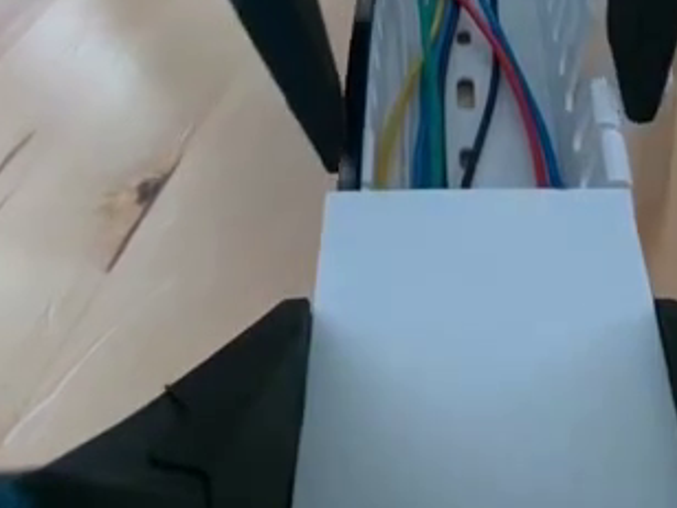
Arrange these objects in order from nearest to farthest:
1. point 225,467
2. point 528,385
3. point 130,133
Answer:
point 225,467
point 528,385
point 130,133

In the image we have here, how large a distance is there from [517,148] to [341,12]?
0.293 ft

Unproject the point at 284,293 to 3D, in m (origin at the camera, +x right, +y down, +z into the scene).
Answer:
(-0.012, 0.009, 0.170)

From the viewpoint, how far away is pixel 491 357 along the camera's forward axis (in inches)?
3.76

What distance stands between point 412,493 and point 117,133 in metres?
0.164

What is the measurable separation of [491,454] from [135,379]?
0.100 m

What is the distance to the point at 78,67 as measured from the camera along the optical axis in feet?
0.796

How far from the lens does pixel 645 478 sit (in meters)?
0.083

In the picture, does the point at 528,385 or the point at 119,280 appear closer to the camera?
the point at 528,385

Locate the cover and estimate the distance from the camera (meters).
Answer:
(482,403), 0.092 meters

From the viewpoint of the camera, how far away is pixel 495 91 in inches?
7.31

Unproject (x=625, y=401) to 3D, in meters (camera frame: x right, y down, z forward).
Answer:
(0.037, 0.019, 0.089)

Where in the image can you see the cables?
(438, 49)

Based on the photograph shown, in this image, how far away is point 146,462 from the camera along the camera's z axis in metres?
0.063

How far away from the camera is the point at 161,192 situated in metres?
0.200

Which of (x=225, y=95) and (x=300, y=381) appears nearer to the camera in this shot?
(x=300, y=381)

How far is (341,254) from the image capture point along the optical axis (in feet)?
0.359

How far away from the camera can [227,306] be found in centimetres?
17.1

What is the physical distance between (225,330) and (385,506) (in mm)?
88
